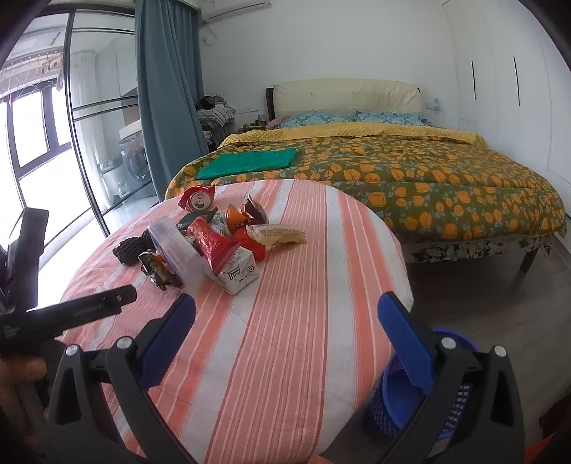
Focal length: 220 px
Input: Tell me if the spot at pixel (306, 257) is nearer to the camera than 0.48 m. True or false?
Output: True.
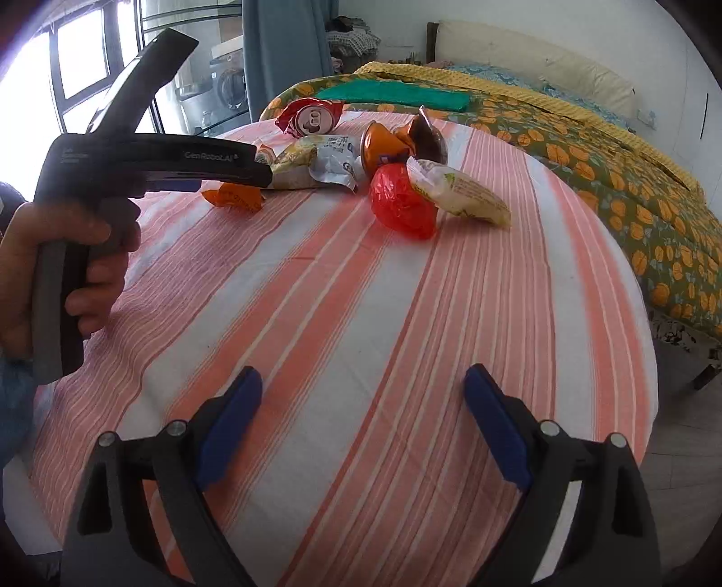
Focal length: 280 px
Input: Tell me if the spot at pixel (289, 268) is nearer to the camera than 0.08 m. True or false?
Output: False.
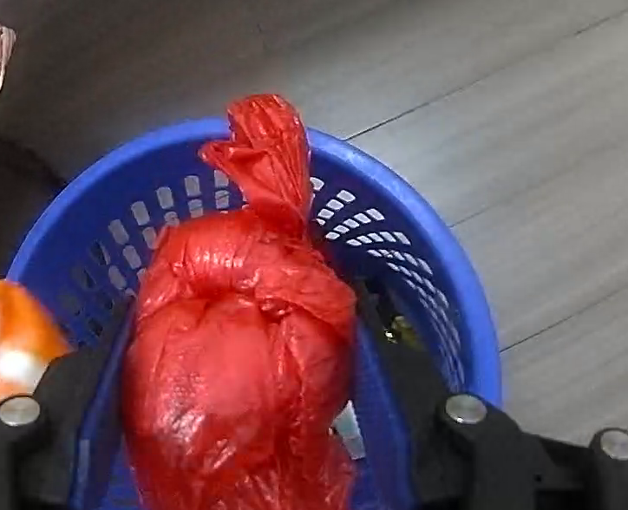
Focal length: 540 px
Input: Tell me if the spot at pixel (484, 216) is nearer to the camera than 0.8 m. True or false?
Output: True.
